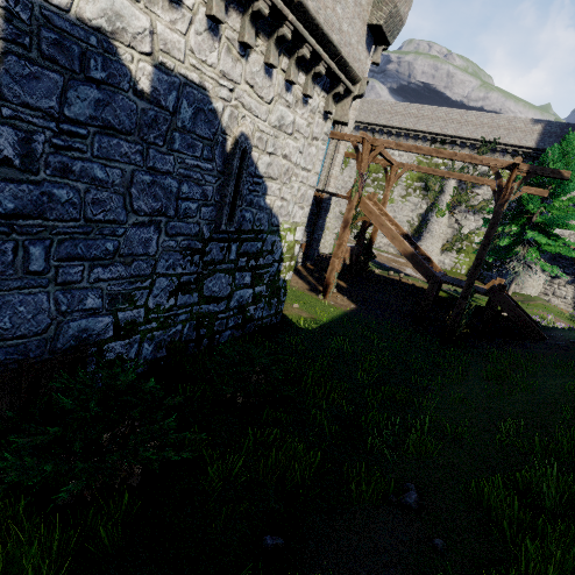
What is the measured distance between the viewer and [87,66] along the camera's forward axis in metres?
5.31

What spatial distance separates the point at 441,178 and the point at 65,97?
1685 inches

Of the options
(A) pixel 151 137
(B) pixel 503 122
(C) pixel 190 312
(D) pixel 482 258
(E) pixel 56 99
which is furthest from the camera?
(B) pixel 503 122

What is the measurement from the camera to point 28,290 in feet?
18.2

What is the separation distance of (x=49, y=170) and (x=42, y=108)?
79 cm

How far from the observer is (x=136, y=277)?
24.0 feet

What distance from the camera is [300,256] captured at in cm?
2330

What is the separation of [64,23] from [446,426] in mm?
10210

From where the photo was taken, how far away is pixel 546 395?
1032 cm

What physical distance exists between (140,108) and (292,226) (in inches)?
267

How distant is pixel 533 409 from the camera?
9511mm

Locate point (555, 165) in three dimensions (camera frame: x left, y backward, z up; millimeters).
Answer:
(-14248, -20477, 6441)

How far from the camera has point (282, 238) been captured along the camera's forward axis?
12048mm

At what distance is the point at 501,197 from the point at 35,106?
52.0 ft

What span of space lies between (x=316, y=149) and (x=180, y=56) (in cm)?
611

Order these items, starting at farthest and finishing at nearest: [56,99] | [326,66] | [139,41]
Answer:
[326,66]
[139,41]
[56,99]

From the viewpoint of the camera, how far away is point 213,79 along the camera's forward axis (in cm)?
741

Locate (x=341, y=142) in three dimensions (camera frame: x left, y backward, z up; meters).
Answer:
(-3.14, -22.36, 8.50)

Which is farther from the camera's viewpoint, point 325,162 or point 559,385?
point 325,162

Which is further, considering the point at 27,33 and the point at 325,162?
the point at 325,162

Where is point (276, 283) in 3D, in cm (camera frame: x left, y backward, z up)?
(40, -1277, 12)

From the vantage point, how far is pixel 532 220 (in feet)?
72.7

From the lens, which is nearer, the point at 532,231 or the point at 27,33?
the point at 27,33
